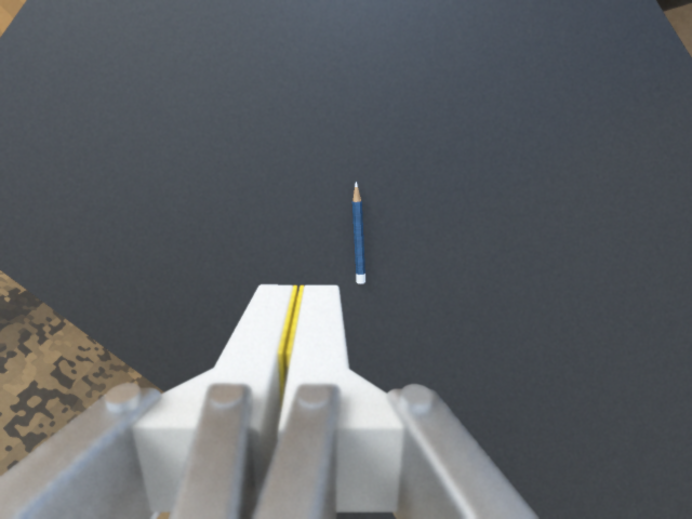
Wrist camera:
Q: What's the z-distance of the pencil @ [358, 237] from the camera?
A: Around 0.388 metres
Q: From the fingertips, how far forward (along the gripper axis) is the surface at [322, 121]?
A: Around 0.285 metres
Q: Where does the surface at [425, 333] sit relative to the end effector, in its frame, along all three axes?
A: 0.094 metres to the right; 0.179 metres down; 0.276 metres forward
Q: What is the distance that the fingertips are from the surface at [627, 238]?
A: Around 0.405 metres
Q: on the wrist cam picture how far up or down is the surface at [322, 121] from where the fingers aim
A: 0.024 metres up
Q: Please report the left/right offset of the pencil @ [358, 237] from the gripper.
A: 0.025 metres to the right
